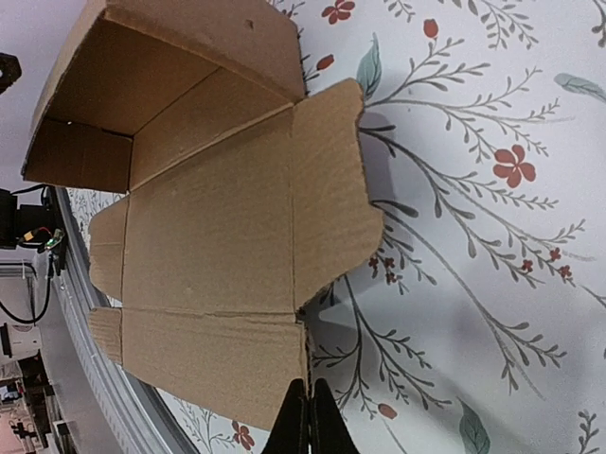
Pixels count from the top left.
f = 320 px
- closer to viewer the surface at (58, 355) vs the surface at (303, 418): surface at (303, 418)
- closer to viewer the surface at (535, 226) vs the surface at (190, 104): surface at (535, 226)
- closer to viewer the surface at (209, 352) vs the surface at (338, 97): surface at (338, 97)
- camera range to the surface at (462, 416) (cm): 9.1
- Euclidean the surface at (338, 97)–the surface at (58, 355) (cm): 66.7
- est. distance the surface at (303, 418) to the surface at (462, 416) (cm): 6.2
